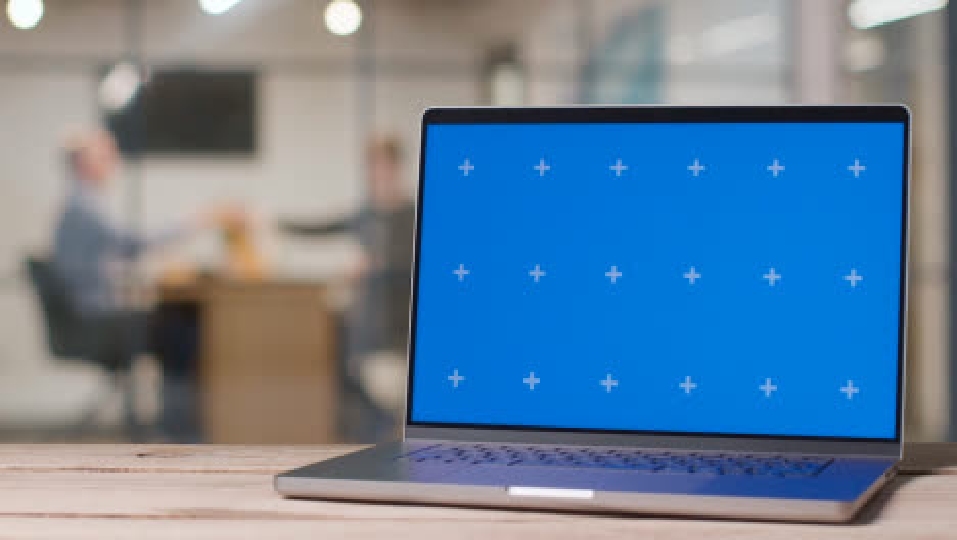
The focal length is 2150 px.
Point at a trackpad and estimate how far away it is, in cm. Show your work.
Pixel: (577, 479)
Endpoints: (444, 477), (706, 483)
Apparent size = sqrt((706 - 444)^2 + (483 - 477)^2) = 262 px
Real size: about 17.3 cm
Distance from the camera = focal length * real size / apparent size = 2150 * 17.3 / 262 = 142.0 cm
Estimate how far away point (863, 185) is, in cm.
154.7
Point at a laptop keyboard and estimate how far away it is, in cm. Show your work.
Pixel: (622, 461)
Endpoints: (401, 457), (827, 465)
Apparent size = sqrt((827 - 401)^2 + (465 - 457)^2) = 426 px
Real size: about 29.3 cm
Distance from the camera = focal length * real size / apparent size = 2150 * 29.3 / 426 = 147.9 cm
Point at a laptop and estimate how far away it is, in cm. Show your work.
Pixel: (651, 316)
Endpoints: (277, 481), (902, 260)
Apparent size = sqrt((902 - 277)^2 + (481 - 260)^2) = 663 px
Real size: about 48.2 cm
Distance from the camera = focal length * real size / apparent size = 2150 * 48.2 / 663 = 156.3 cm
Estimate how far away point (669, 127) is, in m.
1.594
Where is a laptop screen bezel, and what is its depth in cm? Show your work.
Pixel: (659, 117)
Endpoints: (409, 313), (908, 228)
Apparent size = sqrt((908 - 409)^2 + (313 - 228)^2) = 506 px
Real size: about 36.6 cm
Distance from the camera = focal length * real size / apparent size = 2150 * 36.6 / 506 = 155.5 cm
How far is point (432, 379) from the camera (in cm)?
159.5
